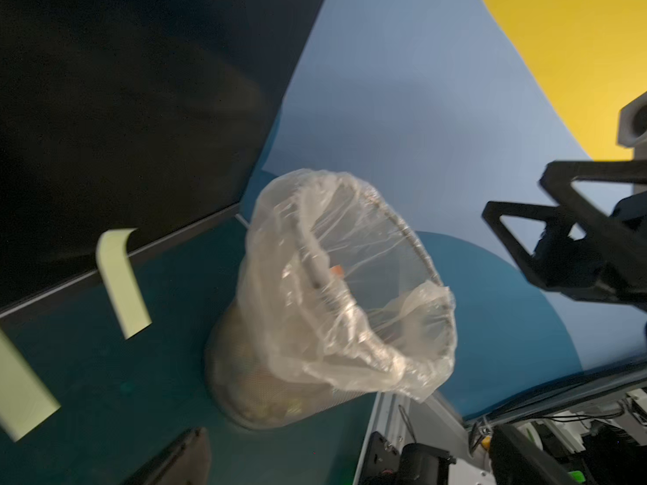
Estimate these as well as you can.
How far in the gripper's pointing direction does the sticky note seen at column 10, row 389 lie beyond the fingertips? 39 mm
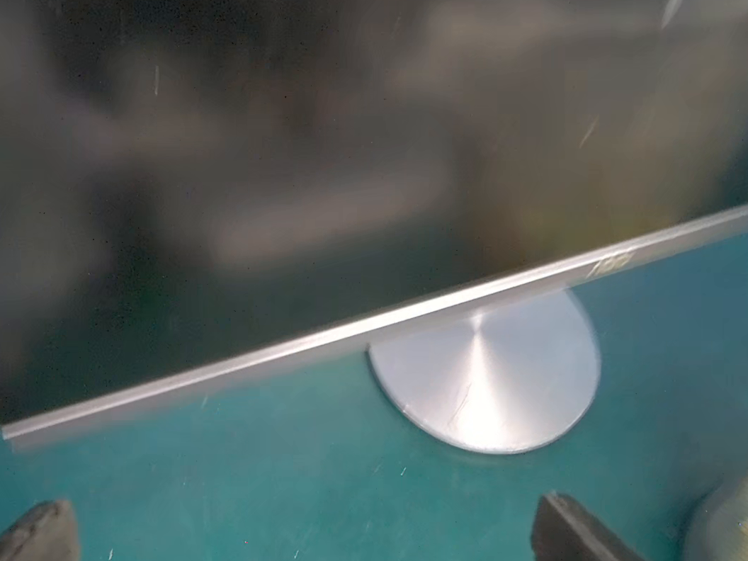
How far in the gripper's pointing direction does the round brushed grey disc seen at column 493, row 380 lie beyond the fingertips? 232 mm
